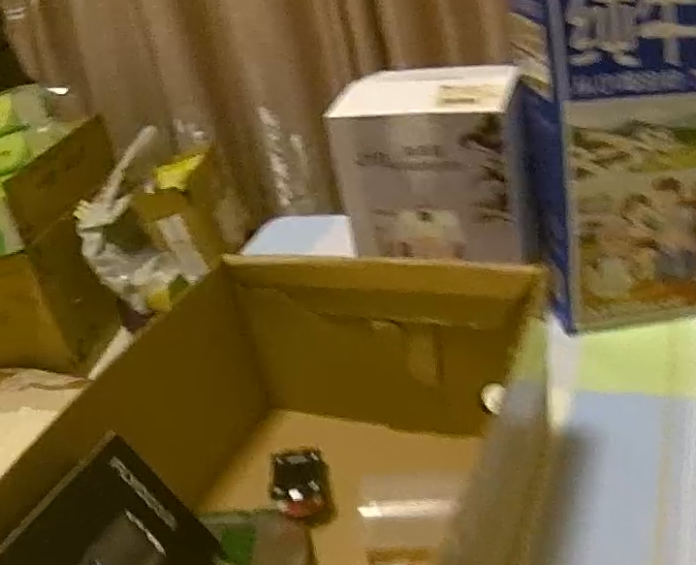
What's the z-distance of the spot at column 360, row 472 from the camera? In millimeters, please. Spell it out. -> Four hundred fifty-six millimetres.
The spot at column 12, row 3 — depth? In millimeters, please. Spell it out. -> One thousand seven hundred seventy-two millimetres.
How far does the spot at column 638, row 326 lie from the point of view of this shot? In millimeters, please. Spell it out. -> Five hundred forty-six millimetres.
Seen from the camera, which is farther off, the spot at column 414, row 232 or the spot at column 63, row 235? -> The spot at column 63, row 235.
